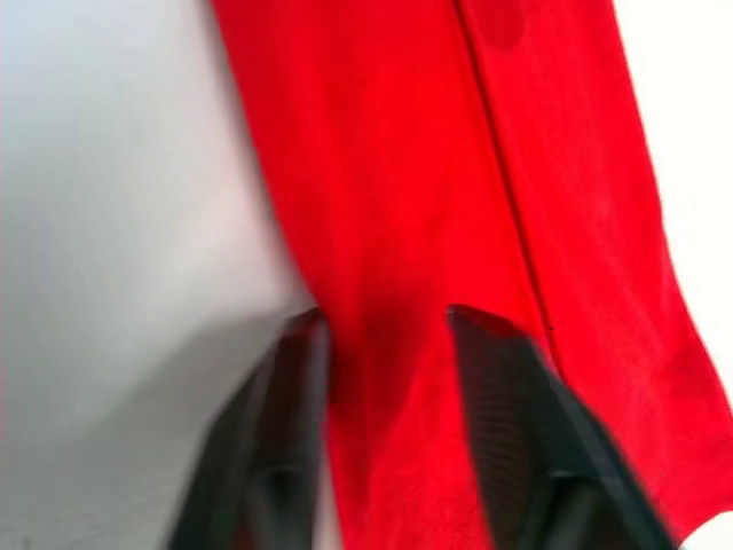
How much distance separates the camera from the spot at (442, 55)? Around 12.0 cm.
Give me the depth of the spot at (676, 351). Around 16.1 cm.
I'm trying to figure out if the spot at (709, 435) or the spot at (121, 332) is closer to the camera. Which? The spot at (121, 332).
